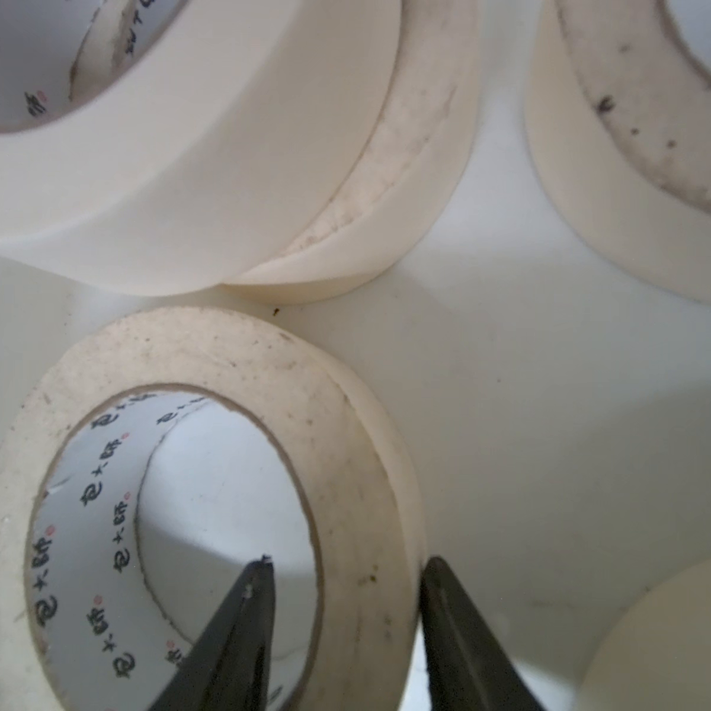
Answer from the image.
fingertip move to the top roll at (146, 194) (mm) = left by 31; up by 81; forward by 2
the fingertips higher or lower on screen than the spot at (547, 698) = higher
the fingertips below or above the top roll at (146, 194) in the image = below
